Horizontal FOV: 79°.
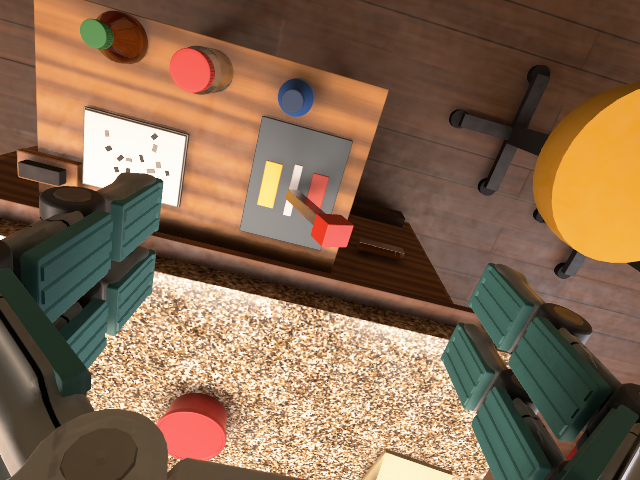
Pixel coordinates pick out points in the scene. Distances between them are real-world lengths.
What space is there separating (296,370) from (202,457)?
0.28m

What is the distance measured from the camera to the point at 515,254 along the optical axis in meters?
1.74

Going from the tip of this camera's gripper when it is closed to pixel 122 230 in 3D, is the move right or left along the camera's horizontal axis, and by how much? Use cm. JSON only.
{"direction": "left", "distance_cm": 5.5}

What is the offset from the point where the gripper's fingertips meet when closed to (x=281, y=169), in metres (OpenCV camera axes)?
(-0.071, -0.146, 0.574)

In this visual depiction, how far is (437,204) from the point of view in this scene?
164.6 centimetres

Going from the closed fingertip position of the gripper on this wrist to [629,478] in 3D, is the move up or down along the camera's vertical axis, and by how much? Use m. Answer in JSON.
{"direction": "down", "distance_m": 0.029}

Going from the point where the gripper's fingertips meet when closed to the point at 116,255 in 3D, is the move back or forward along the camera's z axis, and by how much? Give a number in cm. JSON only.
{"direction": "back", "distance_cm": 3.4}

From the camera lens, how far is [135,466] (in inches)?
1.78

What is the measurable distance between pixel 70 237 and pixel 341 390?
31.24 inches

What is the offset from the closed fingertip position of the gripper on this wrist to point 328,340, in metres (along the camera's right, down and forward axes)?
(0.018, 0.183, 0.608)

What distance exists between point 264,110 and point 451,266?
52.39 inches

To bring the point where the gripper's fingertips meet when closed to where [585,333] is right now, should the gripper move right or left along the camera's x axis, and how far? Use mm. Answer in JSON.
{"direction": "right", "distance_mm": 78}

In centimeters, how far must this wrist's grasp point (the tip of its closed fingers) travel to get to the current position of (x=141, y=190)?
6.8

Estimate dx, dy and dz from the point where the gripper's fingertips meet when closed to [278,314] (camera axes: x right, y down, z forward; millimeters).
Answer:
(-77, 127, 584)

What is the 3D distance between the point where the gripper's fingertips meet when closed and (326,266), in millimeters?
667

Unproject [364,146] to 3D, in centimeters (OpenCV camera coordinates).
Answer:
(8.2, -17.3, 71.3)

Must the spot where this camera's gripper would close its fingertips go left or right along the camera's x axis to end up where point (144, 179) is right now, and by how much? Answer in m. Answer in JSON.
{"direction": "left", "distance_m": 0.055}

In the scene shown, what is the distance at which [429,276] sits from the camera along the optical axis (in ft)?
3.77

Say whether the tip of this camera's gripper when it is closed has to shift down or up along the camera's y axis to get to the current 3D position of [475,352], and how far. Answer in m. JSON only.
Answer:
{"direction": "down", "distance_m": 0.026}

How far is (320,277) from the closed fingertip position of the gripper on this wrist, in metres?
0.62
